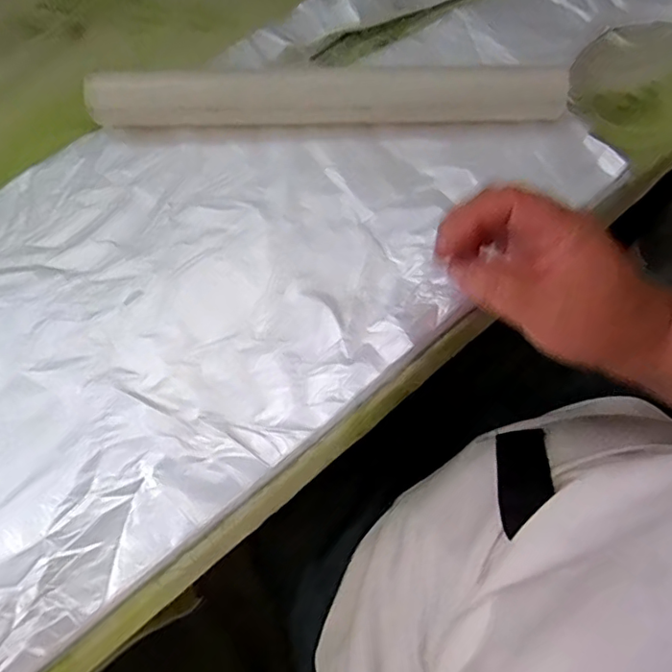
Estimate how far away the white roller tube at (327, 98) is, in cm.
43.3
